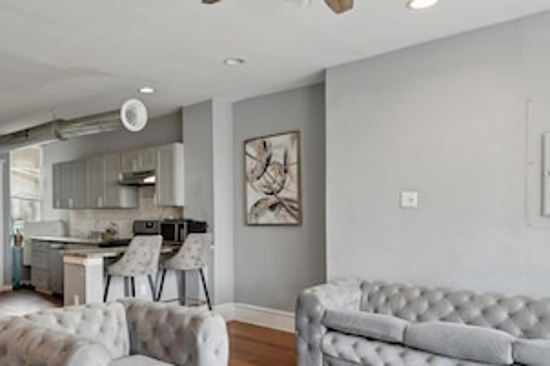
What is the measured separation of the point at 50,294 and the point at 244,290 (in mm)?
3308

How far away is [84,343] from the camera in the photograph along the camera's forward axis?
6.43ft

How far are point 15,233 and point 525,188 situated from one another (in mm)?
7687

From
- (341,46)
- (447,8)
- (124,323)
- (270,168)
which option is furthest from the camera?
(270,168)

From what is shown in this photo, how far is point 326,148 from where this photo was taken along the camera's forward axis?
457 cm

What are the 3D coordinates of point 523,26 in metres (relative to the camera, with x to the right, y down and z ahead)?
(1.63, -1.03, 3.69)

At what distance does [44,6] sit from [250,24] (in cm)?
134

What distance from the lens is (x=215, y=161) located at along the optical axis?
5506 mm

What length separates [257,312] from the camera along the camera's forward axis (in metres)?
5.35

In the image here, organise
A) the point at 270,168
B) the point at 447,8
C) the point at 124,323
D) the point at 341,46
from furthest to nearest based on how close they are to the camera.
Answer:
the point at 270,168 > the point at 341,46 > the point at 447,8 > the point at 124,323

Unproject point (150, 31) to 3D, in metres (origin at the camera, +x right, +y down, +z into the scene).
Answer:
(-0.91, -1.06, 3.44)

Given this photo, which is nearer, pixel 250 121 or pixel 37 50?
pixel 37 50

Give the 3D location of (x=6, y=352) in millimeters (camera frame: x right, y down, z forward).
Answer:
(-1313, 825, 2112)

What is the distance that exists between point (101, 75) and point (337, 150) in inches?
90.6

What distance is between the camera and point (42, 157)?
8203mm

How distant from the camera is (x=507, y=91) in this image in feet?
12.2

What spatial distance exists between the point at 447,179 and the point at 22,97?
14.5ft

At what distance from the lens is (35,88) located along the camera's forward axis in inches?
189

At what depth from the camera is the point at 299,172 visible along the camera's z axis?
201 inches

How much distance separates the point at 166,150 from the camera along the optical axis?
584cm

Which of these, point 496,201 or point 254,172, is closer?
point 496,201

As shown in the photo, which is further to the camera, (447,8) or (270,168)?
(270,168)

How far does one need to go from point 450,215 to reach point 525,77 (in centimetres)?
105
